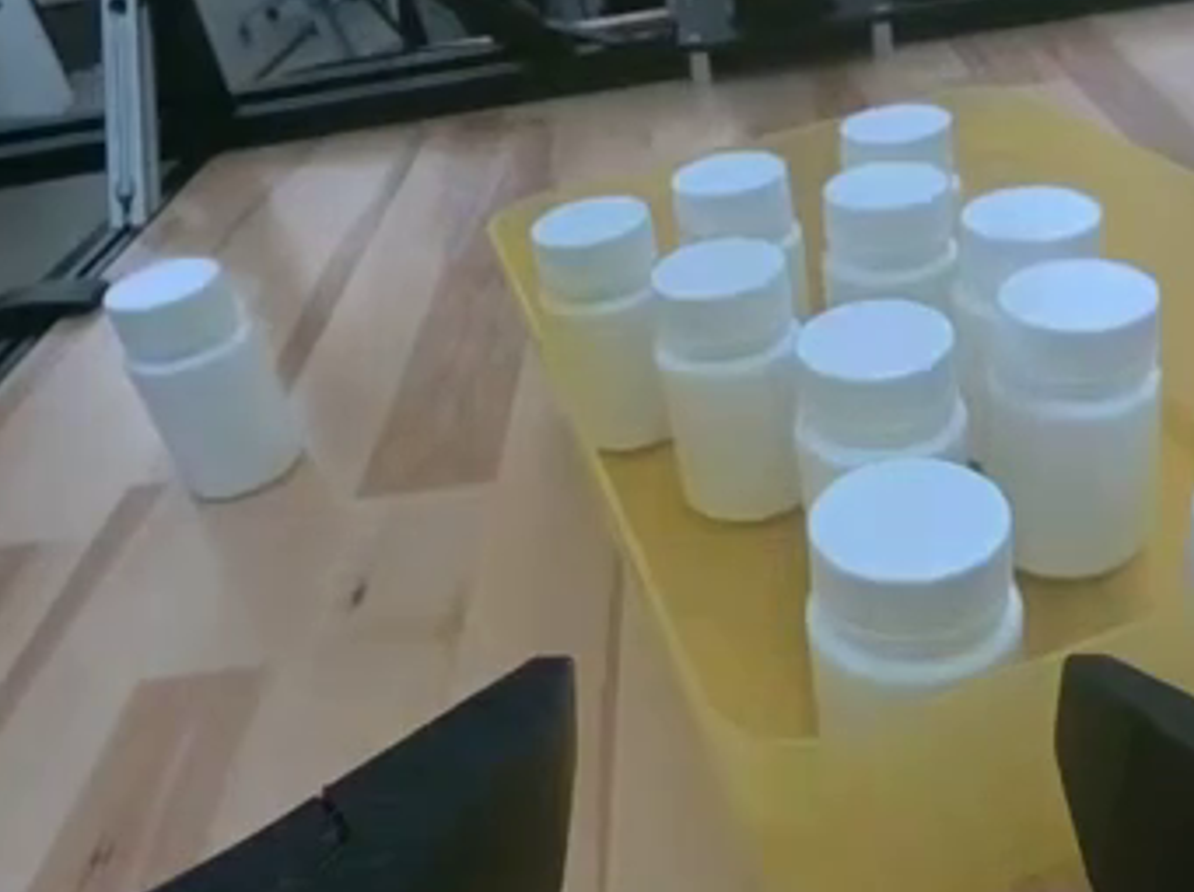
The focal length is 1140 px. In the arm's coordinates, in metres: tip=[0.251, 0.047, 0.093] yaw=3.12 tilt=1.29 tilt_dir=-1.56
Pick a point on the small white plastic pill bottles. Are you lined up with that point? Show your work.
Small white plastic pill bottles: pixel (912, 599)
Where the gripper would land if it went straight down: below the picture
Offset right in the picture ≈ 0.017 m
Offset up in the picture ≈ 0.065 m
Picture right, in the arm's axes = (cos(yaw), sin(yaw)) = (cos(3.12), sin(3.12)) = (-1.000, 0.022)
Picture up, in the arm's axes = (-sin(yaw), cos(yaw)) = (-0.022, -1.000)
Move = offset right × picture right + offset up × picture up = 0.017 × (-1.000, 0.022) + 0.065 × (-0.022, -1.000) = (-0.018, -0.065) m
Target = tip + move = (0.251, 0.047) + (-0.018, -0.065) = (0.233, -0.018) m
Length of the move = √((-0.018)² + (-0.065)²) = 0.067 m
Lined up (within 0.02 m)? 0.067 ≥ 0.02, so no
